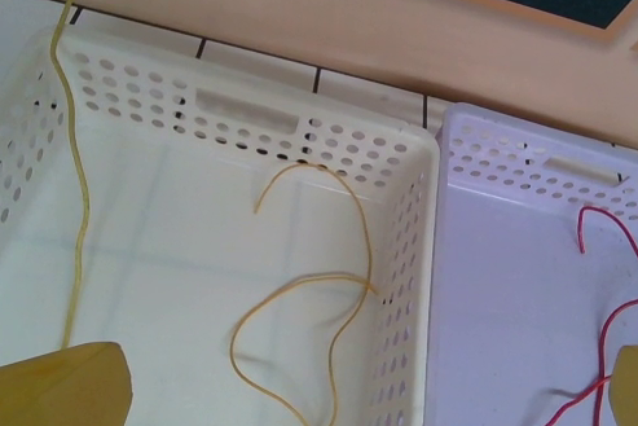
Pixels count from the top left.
Prompt: If only the right half of the picture were kept, would the part of the white basket at 185,137 be cropped out?
Response: Yes

Prompt: Which of the image's two halves, right or left, should you print if you want the part of the white basket at 185,137 in the print?
Response: Left

